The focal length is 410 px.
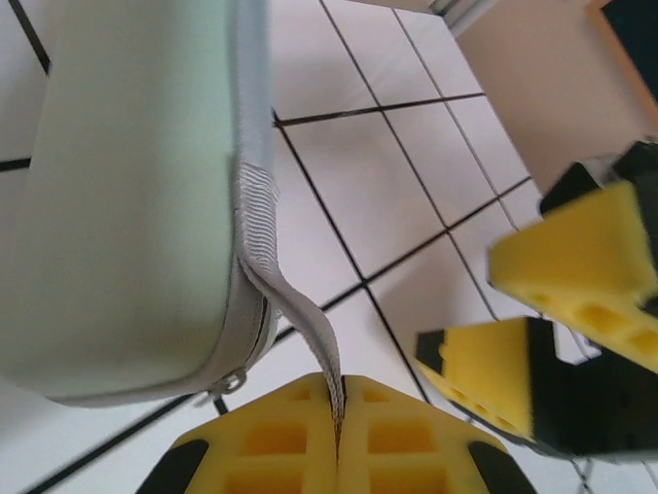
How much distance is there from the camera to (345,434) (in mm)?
65

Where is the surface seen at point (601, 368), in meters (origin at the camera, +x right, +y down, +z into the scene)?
(0.122, 0.053, 0.178)

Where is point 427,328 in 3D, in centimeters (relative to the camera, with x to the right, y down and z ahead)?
(5.9, 4.7, 24.1)

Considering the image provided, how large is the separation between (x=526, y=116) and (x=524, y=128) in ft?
0.042

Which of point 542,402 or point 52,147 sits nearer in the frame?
point 52,147

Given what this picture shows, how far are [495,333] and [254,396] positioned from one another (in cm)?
12.0

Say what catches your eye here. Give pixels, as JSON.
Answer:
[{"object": "pencil case", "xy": [124, 206]}]

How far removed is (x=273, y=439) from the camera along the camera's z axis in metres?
0.073

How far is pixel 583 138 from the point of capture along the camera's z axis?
448mm

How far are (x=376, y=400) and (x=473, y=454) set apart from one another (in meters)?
0.021

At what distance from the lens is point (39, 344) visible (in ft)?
0.292

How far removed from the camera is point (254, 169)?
0.102 meters

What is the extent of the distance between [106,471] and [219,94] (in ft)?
0.392

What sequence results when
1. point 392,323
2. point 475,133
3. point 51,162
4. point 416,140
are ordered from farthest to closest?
point 475,133 → point 416,140 → point 392,323 → point 51,162

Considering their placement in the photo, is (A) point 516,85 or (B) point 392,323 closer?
(B) point 392,323

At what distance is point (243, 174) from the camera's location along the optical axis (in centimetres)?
9.8

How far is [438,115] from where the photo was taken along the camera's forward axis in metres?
0.347

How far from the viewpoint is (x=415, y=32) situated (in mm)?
381
